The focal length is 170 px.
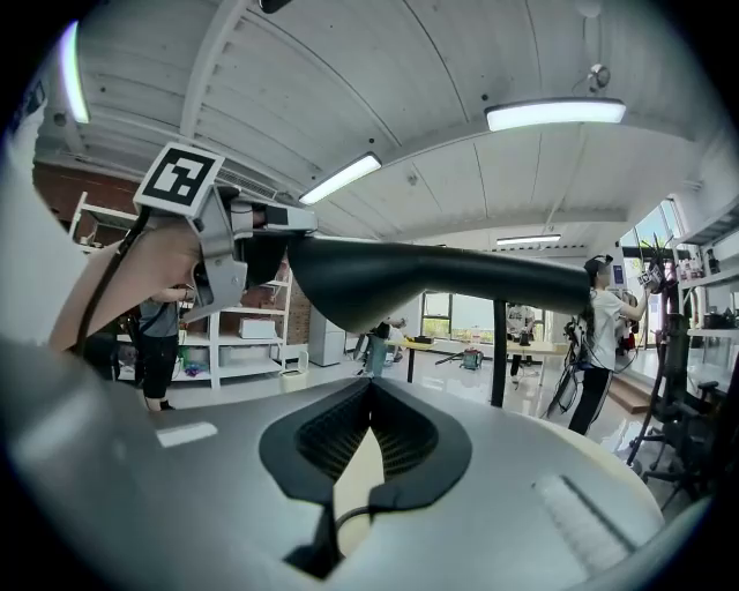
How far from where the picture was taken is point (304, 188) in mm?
2032

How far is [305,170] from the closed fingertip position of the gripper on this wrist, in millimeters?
2368

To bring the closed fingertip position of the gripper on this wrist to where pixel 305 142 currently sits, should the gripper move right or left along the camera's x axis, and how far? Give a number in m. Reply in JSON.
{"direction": "left", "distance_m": 0.655}

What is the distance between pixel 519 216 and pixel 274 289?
12.985ft

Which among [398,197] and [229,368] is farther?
[398,197]

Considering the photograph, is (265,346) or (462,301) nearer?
(265,346)

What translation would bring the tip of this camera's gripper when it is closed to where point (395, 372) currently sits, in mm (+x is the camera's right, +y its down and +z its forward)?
(398, 1277, 2692)

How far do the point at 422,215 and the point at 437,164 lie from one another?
3.539 ft

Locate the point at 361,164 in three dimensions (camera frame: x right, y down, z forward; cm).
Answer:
(-9.0, -111.2, 129.2)

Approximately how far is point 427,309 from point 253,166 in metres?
4.82

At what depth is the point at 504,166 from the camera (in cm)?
134.1

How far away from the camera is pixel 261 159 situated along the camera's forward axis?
1.50 m

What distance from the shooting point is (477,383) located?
2.27 meters

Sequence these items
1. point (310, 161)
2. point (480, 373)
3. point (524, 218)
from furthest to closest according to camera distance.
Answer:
point (480, 373) > point (524, 218) > point (310, 161)

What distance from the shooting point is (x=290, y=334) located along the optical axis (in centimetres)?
275.8

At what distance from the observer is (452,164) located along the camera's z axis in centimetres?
151.5

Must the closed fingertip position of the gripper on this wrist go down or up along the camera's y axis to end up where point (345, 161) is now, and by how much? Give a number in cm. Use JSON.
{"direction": "up", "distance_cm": 149.8}

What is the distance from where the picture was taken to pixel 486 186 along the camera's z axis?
1710 millimetres

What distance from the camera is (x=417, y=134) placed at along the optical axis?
1218 mm

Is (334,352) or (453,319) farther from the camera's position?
(453,319)

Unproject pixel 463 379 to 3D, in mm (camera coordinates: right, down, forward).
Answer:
(1486, 1392, 2491)

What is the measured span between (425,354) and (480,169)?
386.9 cm

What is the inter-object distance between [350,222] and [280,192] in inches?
52.17

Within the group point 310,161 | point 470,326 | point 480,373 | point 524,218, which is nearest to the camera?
point 310,161

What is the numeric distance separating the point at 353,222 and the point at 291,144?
69.29 inches

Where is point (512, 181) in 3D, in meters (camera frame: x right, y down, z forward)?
(1.642, -1.322, 1.510)

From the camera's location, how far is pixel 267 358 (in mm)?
2350
